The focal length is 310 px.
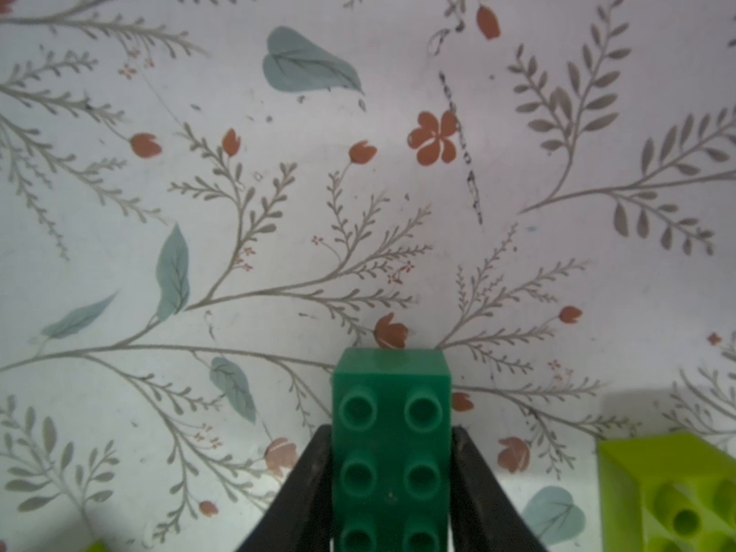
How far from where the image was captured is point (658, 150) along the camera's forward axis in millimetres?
91

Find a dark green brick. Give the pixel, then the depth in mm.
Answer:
(392, 382), 81 mm

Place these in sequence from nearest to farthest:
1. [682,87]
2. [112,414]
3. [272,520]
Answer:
[272,520] < [682,87] < [112,414]

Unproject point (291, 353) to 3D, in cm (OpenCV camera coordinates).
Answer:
(-2.5, 2.4, 10.5)

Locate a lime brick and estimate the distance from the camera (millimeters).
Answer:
[679,497], 77 millimeters

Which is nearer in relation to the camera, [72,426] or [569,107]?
[569,107]

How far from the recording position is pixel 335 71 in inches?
3.87

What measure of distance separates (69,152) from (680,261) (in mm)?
201

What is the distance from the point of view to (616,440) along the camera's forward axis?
0.318 feet

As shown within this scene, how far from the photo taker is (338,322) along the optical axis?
10.3 cm

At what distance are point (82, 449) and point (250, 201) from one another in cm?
9.8

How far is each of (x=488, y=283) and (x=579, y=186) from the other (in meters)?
0.041

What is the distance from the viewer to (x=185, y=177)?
0.105 meters

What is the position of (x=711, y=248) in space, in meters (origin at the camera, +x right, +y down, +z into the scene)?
(0.111, -0.008, 0.091)

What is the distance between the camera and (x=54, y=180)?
0.109m

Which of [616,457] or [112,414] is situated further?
[112,414]

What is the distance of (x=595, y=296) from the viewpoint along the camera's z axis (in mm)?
95

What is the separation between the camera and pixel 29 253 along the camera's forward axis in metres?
0.111

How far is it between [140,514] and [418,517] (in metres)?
0.097
